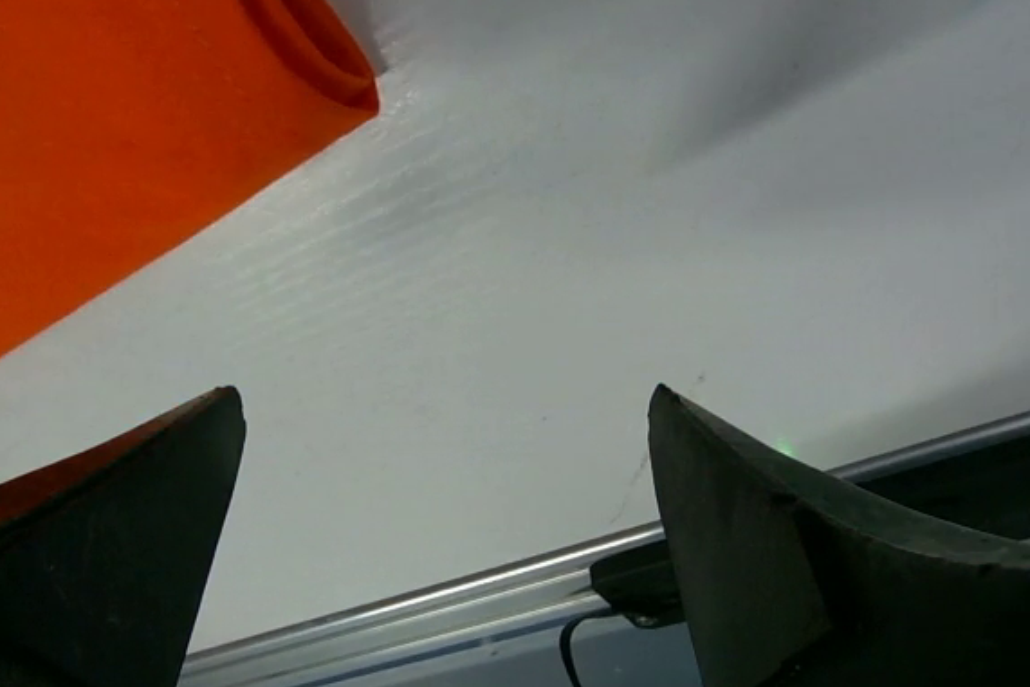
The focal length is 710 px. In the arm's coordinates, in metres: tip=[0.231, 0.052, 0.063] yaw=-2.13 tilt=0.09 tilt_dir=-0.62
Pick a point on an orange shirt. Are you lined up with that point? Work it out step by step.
Orange shirt: at (40, 125)
Spot straight below the gripper: (448, 238)
Gap right in the image ≈ -0.092 m
Gap up in the image ≈ 0.037 m
Image right, in the arm's axes = (cos(yaw), sin(yaw)) = (cos(-2.13), sin(-2.13)) = (-0.531, -0.848)
Image up, in the arm's axes = (-sin(yaw), cos(yaw)) = (0.848, -0.531)
Move = gap right × image right + gap up × image up = -0.092 × (-0.531, -0.848) + 0.037 × (0.848, -0.531) = (0.080, 0.058) m
Goal = tip + move = (0.231, 0.052) + (0.080, 0.058) = (0.311, 0.110) m
Length of the move = √(0.080² + 0.058²) = 0.099 m
Lined up (within 0.02 m)? 0.099 ≥ 0.02, so no
